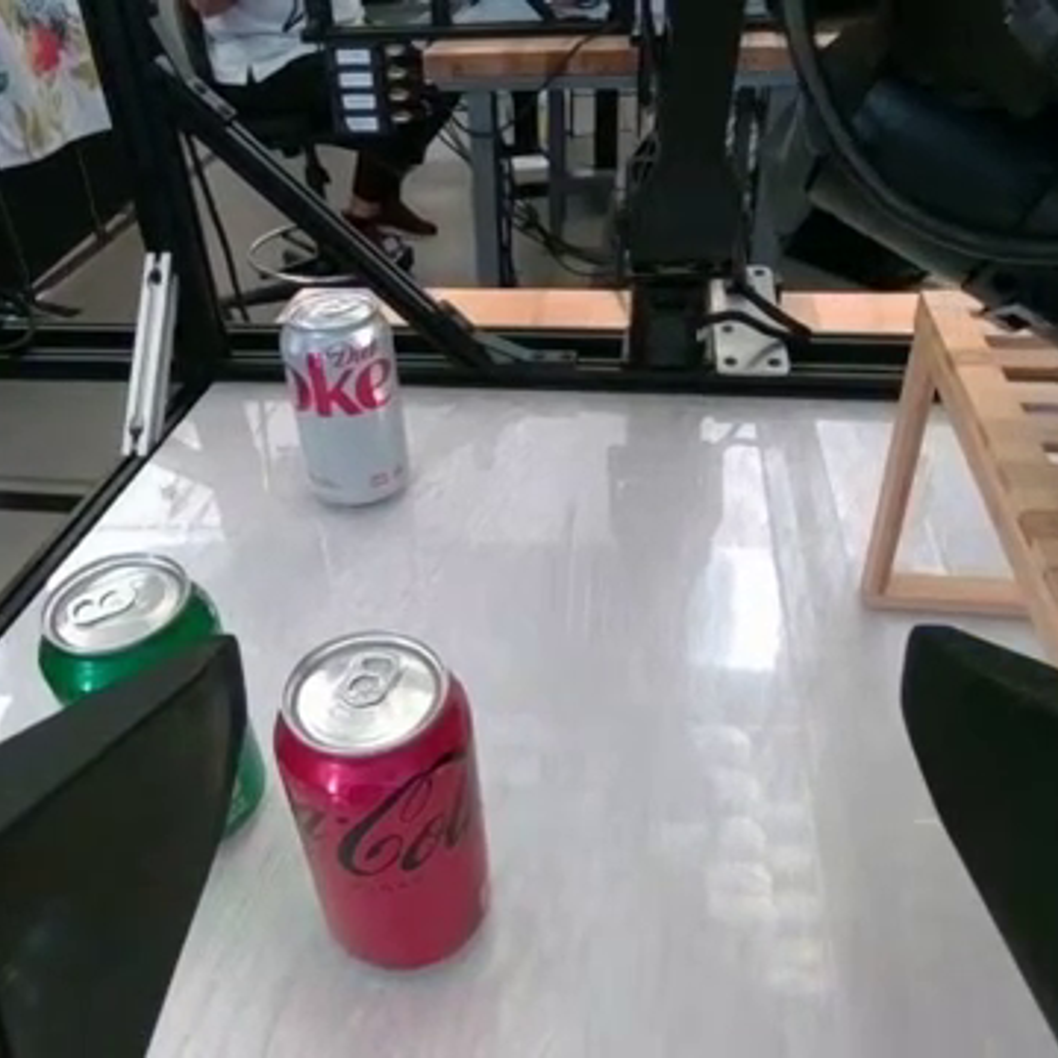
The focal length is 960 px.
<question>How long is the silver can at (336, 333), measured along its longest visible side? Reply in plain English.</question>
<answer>About 0.132 meters.</answer>
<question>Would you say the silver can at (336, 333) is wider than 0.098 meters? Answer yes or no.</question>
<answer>No</answer>
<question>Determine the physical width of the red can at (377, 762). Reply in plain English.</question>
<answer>Maybe 0.059 meters.</answer>
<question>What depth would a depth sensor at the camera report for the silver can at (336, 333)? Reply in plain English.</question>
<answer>Looks like 0.545 meters.</answer>
